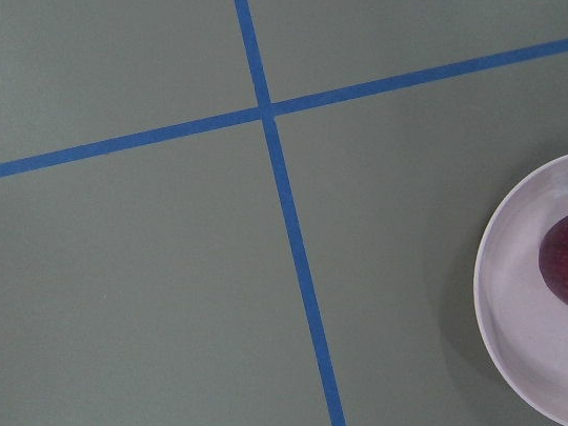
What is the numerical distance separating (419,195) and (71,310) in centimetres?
27.0

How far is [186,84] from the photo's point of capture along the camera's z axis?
1.201 feet

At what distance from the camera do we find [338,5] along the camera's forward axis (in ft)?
1.211

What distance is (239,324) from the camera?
360 millimetres

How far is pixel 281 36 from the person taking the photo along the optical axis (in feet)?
1.208

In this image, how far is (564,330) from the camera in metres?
0.355

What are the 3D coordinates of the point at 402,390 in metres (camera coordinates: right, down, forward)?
(0.087, 0.130, 0.359)

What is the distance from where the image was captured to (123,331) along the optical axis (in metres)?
0.360

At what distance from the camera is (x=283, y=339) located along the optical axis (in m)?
0.360

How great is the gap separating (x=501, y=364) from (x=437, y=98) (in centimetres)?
19.7

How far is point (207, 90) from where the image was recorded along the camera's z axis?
14.42 inches

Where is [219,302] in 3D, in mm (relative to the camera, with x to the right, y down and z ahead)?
(-47, 66, 361)

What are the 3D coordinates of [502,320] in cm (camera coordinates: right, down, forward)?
(15.9, 7.8, 35.5)

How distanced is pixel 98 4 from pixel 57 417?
30.6 cm

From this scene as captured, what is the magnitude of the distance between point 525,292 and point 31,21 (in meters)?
0.420

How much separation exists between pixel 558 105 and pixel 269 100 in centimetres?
22.0

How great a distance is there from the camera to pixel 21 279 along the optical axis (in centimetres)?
36.0

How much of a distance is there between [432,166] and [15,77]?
32.0 centimetres
